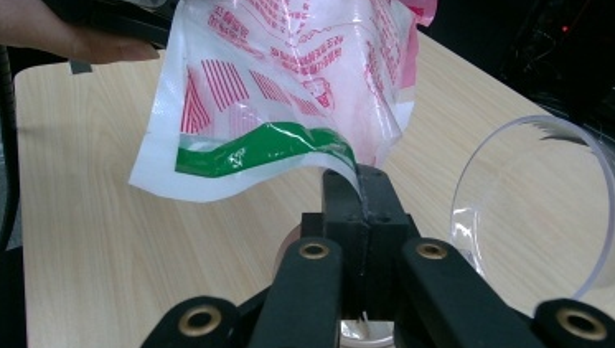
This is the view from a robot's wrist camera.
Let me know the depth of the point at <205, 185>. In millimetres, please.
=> 106 millimetres
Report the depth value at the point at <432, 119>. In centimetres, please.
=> 44 centimetres
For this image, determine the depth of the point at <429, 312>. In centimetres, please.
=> 6 centimetres
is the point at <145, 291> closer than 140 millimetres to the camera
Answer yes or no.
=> No
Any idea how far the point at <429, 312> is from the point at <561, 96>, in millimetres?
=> 1954 millimetres
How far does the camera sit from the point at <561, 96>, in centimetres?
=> 159 centimetres
